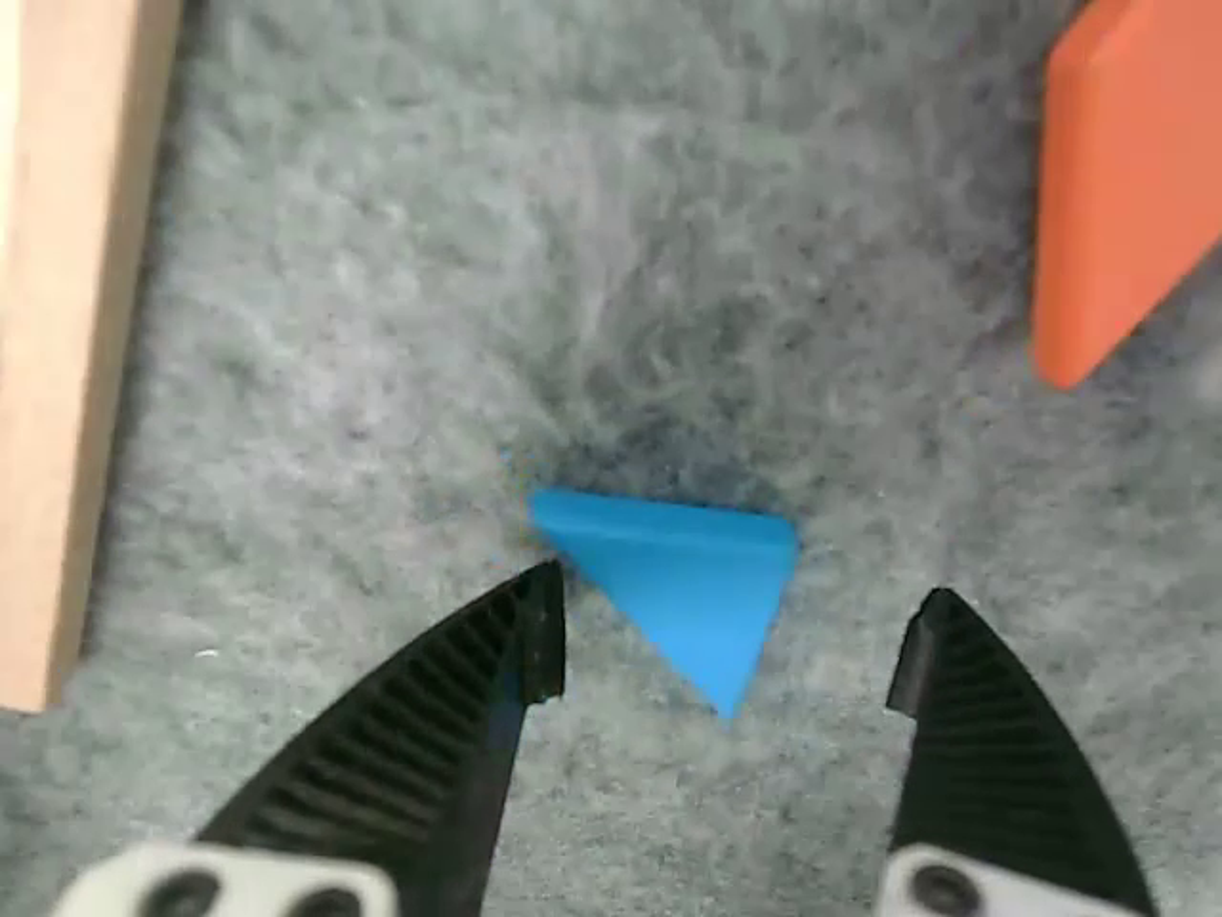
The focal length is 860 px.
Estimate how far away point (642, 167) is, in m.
0.094
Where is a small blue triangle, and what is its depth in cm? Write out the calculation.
Position in the image: (684, 577)
Endpoints: (623, 612), (727, 508)
Size in pixels = √((727 - 623)² + (612 - 508)²) = 147 px
Real size ≈ 2.1 cm
Depth = focal length × real size / size in pixels = 860 × 2.1 / 147 = 12.3 cm
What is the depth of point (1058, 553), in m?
0.122
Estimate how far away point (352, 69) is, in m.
0.089
